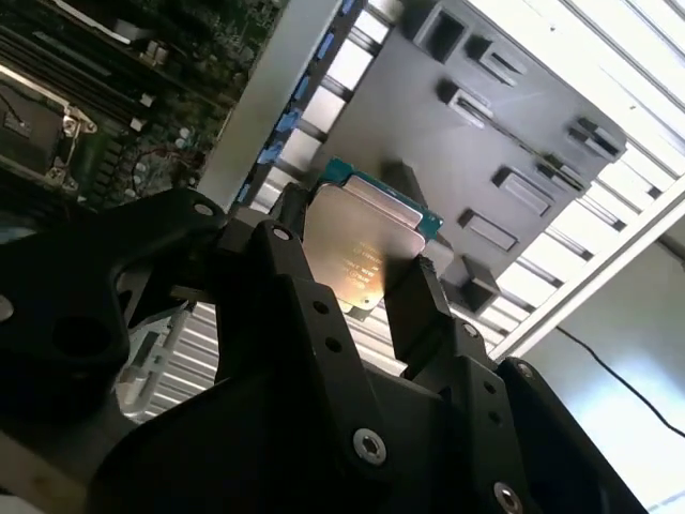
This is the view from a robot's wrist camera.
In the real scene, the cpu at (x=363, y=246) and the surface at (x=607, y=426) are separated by 224.3 cm, point to point.
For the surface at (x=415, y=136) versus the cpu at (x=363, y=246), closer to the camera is the cpu at (x=363, y=246).
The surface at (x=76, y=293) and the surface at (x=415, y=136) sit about 32.0 cm from each other.
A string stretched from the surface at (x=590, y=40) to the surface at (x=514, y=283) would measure 22.6 cm.
